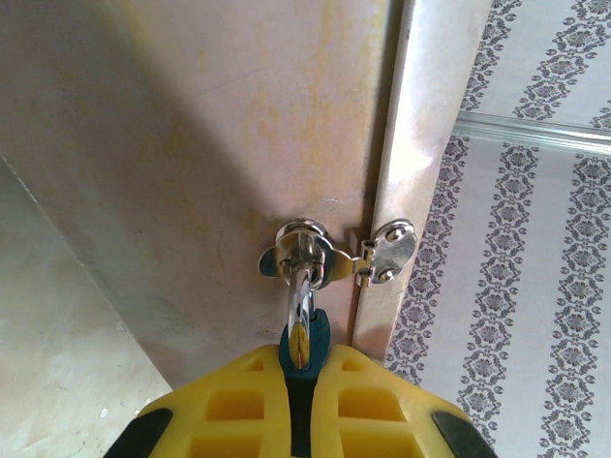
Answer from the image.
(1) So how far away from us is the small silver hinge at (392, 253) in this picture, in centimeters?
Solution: 8.6 centimeters
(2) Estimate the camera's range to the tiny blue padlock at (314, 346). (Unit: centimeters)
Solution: 8.1 centimeters
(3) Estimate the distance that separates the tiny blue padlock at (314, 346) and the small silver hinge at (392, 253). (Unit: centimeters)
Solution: 2.7 centimeters
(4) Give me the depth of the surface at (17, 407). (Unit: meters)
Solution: 0.168 meters
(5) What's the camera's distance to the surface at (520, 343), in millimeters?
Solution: 681 millimeters
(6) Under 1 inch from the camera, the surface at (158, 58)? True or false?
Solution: false
